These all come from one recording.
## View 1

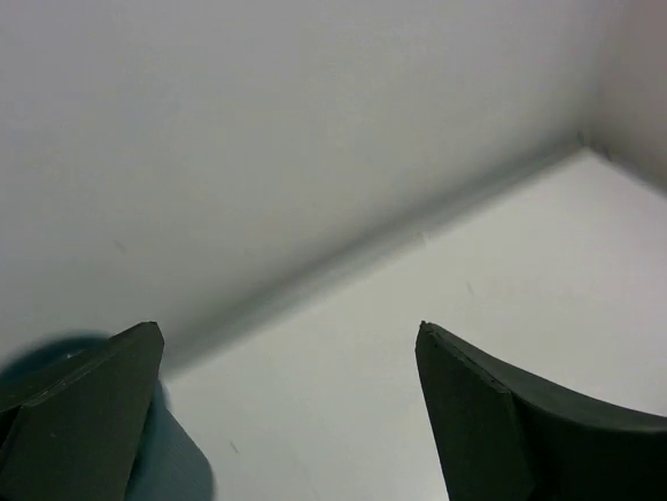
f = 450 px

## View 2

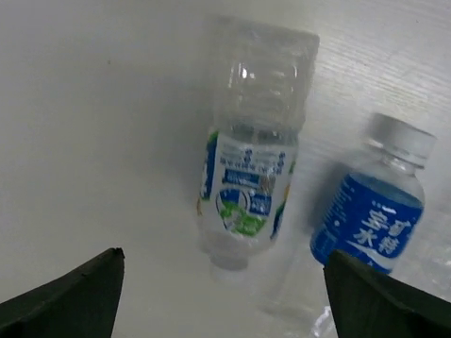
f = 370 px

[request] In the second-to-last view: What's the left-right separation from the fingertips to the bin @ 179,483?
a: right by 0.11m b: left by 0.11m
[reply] b: left by 0.11m
